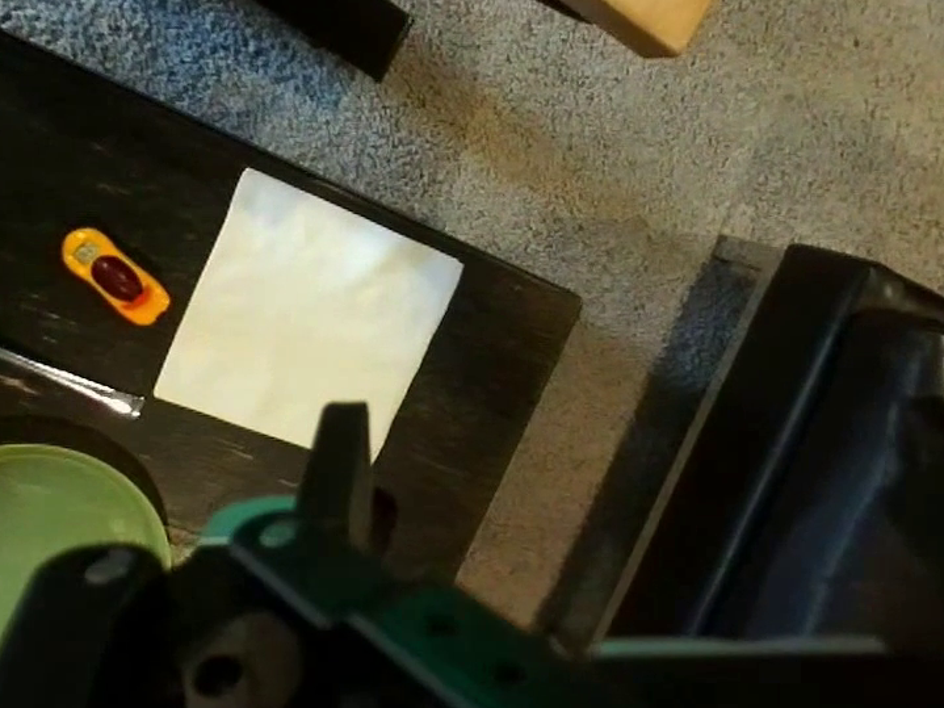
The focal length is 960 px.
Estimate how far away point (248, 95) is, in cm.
104.9
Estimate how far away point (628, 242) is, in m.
1.18
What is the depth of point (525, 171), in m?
1.13
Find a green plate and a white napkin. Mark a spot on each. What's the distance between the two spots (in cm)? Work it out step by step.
Green plate: pixel (15, 503), depth: about 63.5 cm
White napkin: pixel (318, 304), depth: about 66.3 cm
Difference across the image: about 23.6 cm
Depth difference = 66.3 - 63.5 = 2.8 cm
Distance = sqrt(difference across the image^2 + depth difference^2) = sqrt(23.6^2 + 2.8^2) = 23.8 cm
